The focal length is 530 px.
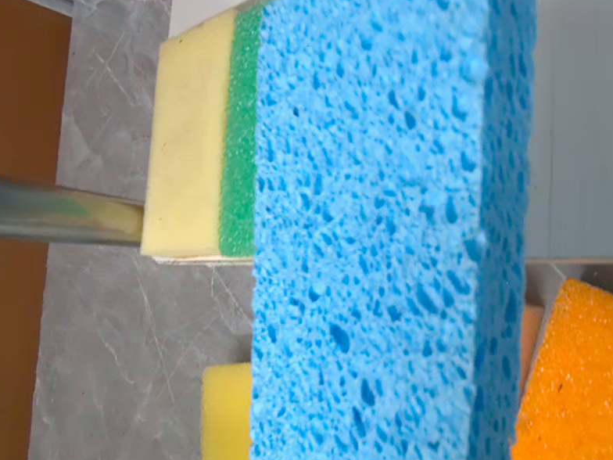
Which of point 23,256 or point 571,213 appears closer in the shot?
point 571,213

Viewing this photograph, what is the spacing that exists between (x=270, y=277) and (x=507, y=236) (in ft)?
0.199

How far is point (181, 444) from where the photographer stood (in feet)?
1.431

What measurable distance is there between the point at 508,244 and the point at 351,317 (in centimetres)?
3.5

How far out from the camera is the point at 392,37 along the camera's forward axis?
0.100 m

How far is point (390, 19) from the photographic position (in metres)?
0.101

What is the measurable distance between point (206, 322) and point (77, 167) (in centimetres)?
29.5

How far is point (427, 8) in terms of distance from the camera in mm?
94

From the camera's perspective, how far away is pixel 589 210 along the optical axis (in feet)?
0.498

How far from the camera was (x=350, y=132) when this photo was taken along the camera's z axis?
0.109 meters

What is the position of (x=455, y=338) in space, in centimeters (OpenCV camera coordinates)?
(2.5, 1.7, 8.6)

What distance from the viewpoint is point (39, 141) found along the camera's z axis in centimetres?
72.8

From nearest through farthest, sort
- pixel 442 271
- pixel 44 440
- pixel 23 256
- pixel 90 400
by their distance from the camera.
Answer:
1. pixel 442 271
2. pixel 90 400
3. pixel 44 440
4. pixel 23 256

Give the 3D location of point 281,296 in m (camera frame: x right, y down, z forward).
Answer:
(-0.004, 0.014, 0.126)

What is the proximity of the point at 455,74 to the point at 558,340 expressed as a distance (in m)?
0.148

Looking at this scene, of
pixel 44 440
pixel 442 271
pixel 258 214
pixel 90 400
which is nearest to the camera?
pixel 442 271

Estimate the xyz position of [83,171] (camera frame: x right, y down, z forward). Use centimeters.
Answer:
(-21.7, -5.7, 62.9)

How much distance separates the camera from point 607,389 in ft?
0.588

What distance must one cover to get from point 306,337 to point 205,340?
323 millimetres

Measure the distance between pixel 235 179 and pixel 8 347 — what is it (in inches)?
21.02

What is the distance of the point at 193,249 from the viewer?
286mm

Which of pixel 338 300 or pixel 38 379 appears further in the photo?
pixel 38 379

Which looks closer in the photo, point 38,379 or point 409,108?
point 409,108
